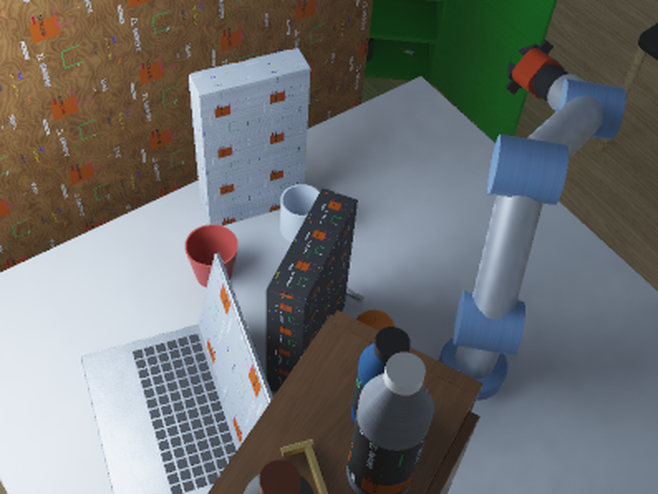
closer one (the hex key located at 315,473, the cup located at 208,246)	the hex key
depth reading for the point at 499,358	1.45 m
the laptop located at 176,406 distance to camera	1.39 m
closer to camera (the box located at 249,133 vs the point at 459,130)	the box located at 249,133
